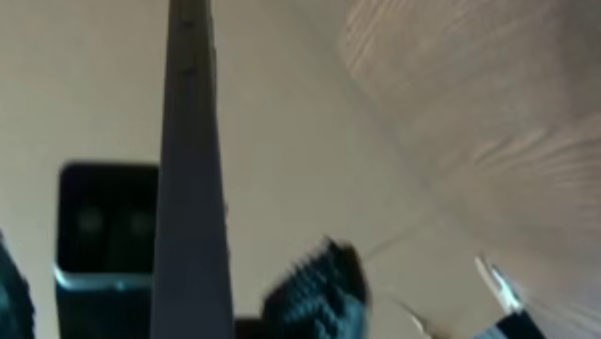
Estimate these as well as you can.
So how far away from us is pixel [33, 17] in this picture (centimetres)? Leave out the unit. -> 79.9
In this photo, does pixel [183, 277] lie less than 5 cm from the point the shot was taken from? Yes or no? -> no
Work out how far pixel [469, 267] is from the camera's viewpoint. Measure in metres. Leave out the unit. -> 0.803
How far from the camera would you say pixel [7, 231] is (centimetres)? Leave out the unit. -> 78.2
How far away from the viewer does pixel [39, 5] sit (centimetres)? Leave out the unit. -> 80.0
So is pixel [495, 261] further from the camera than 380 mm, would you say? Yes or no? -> yes
